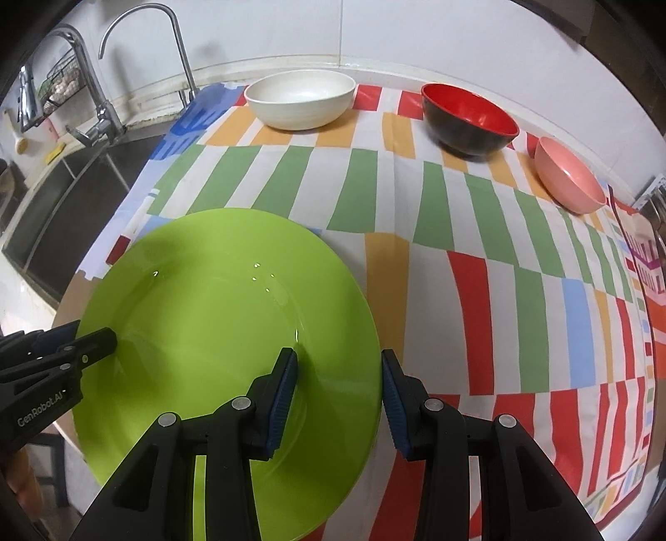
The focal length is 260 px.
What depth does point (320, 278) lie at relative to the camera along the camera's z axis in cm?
13.7

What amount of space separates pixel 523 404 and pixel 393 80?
0.43 metres

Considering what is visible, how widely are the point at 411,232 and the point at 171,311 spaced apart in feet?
0.61

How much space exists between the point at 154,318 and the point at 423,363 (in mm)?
182

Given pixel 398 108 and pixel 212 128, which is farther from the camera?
pixel 398 108

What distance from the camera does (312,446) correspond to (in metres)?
0.10

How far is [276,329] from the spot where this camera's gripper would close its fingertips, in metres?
0.04

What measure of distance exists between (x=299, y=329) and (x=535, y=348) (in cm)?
18.1

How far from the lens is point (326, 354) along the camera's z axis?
0.12 m

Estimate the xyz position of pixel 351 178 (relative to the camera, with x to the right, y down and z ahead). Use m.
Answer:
(0.013, -0.098, 0.218)

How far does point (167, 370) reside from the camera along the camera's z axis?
126mm

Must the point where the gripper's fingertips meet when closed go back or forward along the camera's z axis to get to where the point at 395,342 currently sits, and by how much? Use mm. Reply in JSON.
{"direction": "forward", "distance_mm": 27}

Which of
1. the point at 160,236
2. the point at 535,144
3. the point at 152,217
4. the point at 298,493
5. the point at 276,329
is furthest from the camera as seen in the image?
the point at 535,144

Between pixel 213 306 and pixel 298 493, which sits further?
pixel 213 306

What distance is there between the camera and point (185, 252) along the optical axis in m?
0.16

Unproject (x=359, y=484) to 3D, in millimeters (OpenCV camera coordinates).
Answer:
(13, 115, 117)

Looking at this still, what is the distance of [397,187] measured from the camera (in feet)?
0.71

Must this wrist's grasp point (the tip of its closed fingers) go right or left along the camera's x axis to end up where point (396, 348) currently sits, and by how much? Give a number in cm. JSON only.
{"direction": "right", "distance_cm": 3.6}

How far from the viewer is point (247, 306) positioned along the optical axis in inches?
5.73

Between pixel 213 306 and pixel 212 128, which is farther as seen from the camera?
pixel 212 128

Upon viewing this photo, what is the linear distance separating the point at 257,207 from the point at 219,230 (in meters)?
0.05

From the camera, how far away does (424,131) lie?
0.27 m

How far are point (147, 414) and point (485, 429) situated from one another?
0.565 ft

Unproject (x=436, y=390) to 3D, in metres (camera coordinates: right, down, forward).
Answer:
(0.062, 0.065, 0.143)

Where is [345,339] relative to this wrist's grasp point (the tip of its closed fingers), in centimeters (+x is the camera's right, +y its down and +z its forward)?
(0.3, -1.2, -1.1)

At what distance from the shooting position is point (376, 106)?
291 millimetres

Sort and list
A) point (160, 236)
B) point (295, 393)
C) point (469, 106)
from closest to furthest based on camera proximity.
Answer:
point (295, 393) → point (160, 236) → point (469, 106)
